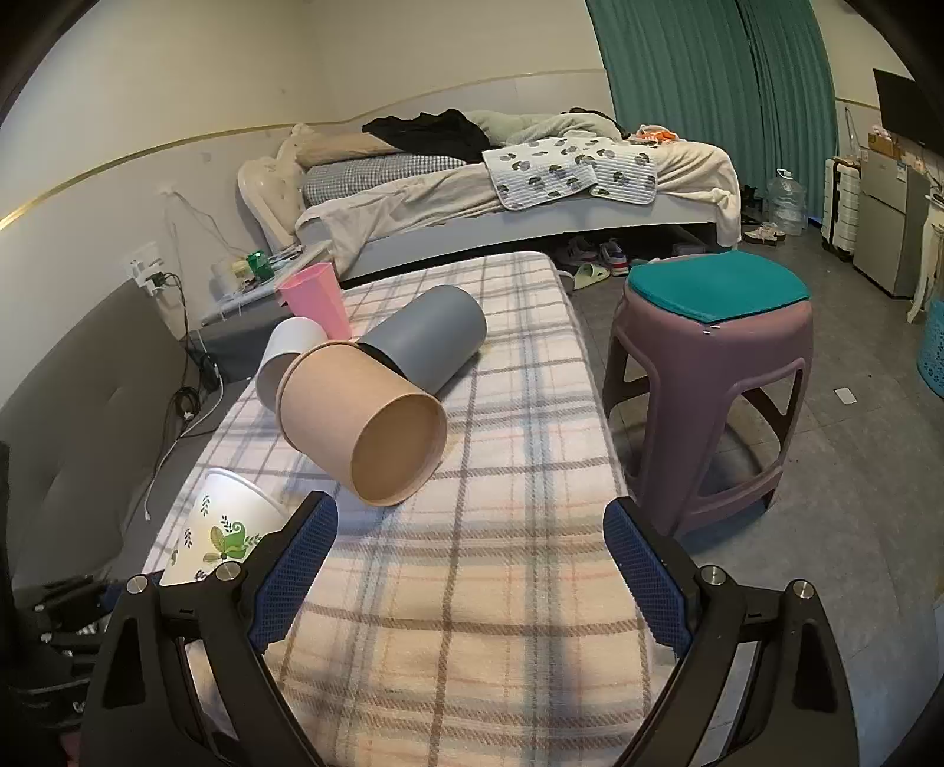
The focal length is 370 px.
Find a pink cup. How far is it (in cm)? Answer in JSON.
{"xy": [315, 301], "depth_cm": 36.7}
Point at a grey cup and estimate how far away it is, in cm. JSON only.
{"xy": [430, 341], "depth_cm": 26.1}
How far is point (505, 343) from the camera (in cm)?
32.9
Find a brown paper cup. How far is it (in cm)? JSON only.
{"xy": [360, 413], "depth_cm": 18.0}
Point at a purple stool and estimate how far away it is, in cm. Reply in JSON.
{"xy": [708, 377], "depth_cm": 37.7}
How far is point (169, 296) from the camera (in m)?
0.869
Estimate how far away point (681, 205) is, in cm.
115.3
